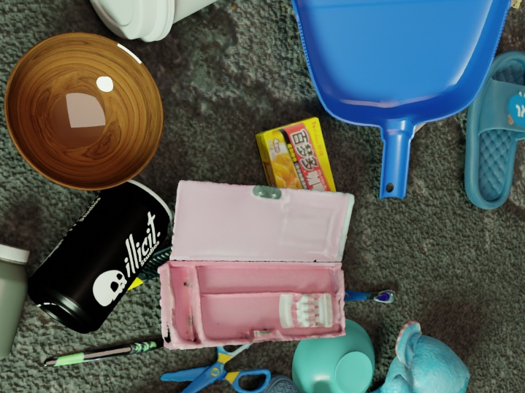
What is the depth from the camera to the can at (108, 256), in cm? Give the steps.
Edges: (154, 193), (52, 318)
Actual size parallel to the image plane ~ 16.0 cm
Size in the image = sqrt((154 - 52)**2 + (318 - 193)**2) = 161 px
Focal length ~ 670 px
Distance = focal length * actual size / size in the image = 670 * 16.0 / 161 = 66.6 cm
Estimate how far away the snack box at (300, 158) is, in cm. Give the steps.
Edges: (303, 119), (321, 191)
Actual size parallel to the image plane ~ 8.8 cm
Size in the image = sqrt((321 - 303)**2 + (191 - 119)**2) = 74 px
Distance = focal length * actual size / size in the image = 670 * 8.8 / 74 = 79.7 cm
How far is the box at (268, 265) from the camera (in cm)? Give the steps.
Edges: (159, 274), (344, 274)
Actual size parallel to the image plane ~ 20.3 cm
Size in the image = 344 - 159 = 185 px
Distance = focal length * actual size / size in the image = 670 * 20.3 / 185 = 73.5 cm
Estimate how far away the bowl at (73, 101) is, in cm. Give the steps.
Edges: (4, 111), (163, 111)
Actual size parallel to the image plane ~ 15.6 cm
Size in the image = 163 - 4 = 159 px
Distance = focal length * actual size / size in the image = 670 * 15.6 / 159 = 65.7 cm
